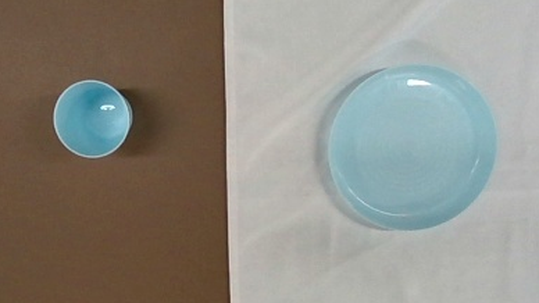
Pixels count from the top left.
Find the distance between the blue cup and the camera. 0.61 meters
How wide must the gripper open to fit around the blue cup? 0.09 meters
